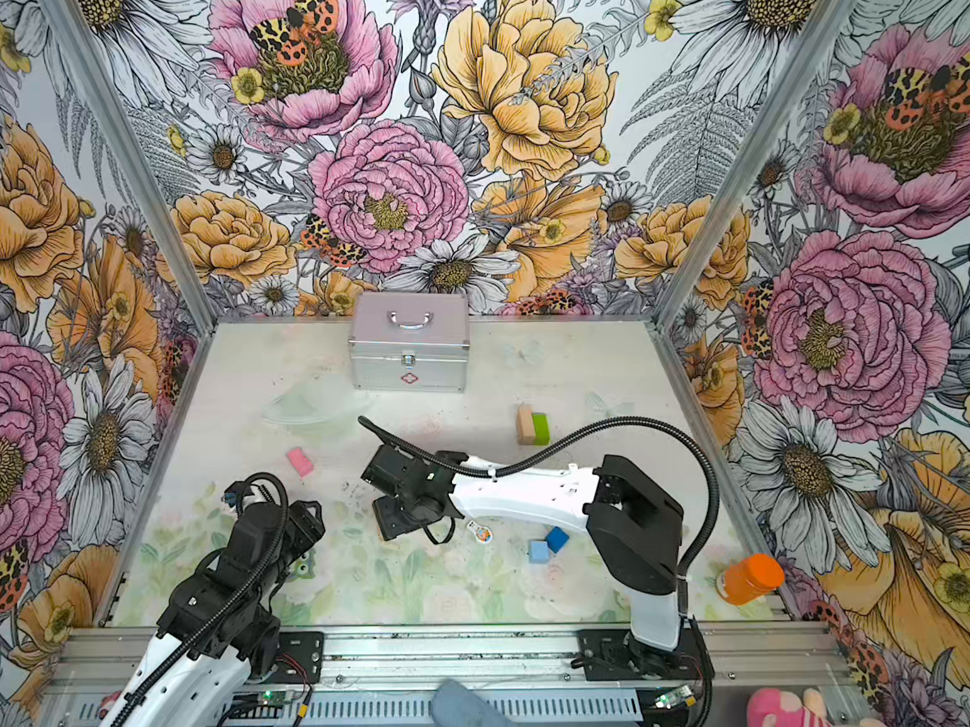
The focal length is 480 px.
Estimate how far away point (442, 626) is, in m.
0.84
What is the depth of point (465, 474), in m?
0.58
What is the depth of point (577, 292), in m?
1.23
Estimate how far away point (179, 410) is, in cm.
112.2
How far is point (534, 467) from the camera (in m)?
0.55
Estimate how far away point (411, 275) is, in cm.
117.2
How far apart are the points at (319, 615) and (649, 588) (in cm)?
52.7
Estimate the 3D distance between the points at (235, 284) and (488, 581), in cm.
89.2
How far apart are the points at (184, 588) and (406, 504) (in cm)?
30.2
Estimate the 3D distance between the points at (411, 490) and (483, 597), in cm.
29.7
